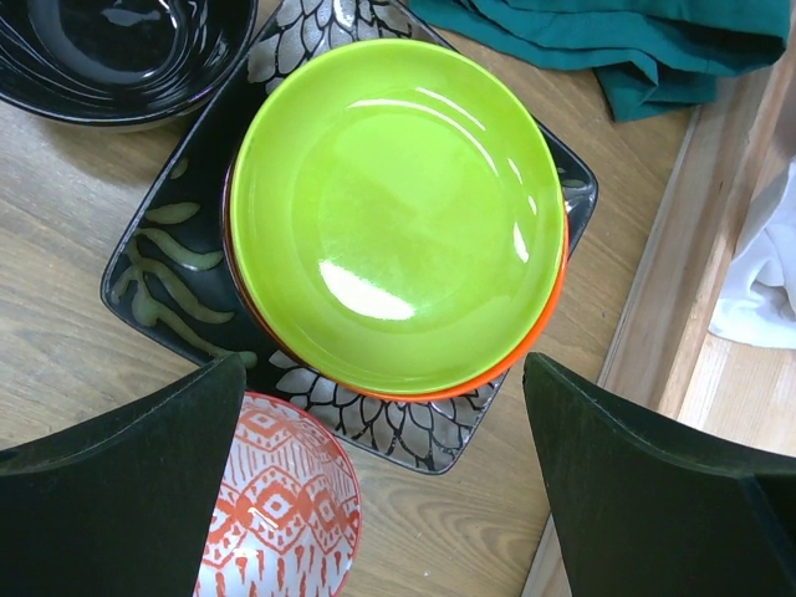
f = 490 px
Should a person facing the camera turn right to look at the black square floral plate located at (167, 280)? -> yes
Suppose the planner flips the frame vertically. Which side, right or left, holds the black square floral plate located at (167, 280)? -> left
